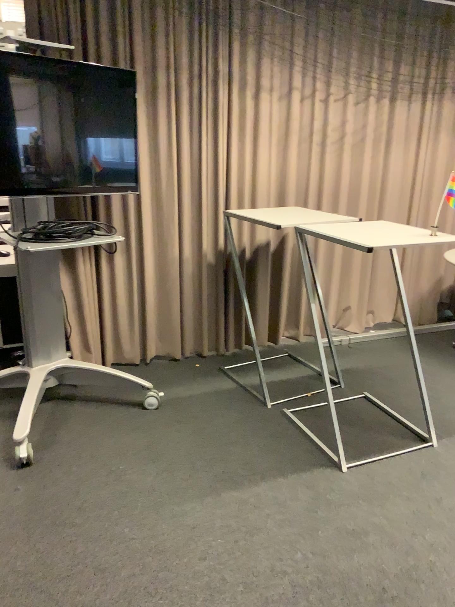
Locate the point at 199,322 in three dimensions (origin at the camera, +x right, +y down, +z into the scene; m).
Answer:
(-0.20, 0.18, 3.61)

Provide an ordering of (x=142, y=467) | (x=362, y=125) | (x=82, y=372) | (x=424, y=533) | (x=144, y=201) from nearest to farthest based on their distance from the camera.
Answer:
(x=424, y=533)
(x=142, y=467)
(x=82, y=372)
(x=144, y=201)
(x=362, y=125)

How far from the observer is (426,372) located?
11.4ft

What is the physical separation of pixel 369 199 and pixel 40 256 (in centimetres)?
245

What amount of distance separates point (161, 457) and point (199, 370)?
3.33 feet

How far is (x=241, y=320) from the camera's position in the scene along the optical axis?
375 cm

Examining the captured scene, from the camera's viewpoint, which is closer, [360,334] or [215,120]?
[215,120]

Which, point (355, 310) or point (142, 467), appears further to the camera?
point (355, 310)

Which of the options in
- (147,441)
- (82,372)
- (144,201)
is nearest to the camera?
(147,441)

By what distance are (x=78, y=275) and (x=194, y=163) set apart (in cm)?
103

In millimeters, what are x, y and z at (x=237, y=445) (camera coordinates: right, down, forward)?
(54, 770, 2611)

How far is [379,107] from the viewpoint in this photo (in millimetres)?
3670

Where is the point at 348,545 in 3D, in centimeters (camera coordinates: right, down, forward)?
(48, 97, 197)

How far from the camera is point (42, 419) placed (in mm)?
2799

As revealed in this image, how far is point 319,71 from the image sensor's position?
11.2 ft

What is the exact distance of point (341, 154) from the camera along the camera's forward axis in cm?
366

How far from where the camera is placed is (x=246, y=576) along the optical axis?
1830 mm

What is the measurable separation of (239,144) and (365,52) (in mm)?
1116

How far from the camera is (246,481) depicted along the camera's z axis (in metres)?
2.33

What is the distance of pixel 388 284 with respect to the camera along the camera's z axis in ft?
13.8

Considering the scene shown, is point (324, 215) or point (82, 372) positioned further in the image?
point (82, 372)

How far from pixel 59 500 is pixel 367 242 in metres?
1.79

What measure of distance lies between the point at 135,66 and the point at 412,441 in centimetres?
262
